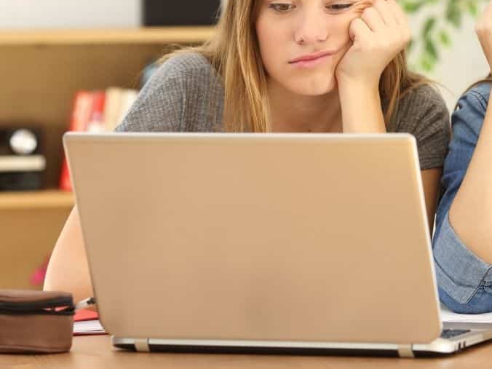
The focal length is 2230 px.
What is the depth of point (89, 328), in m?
2.633
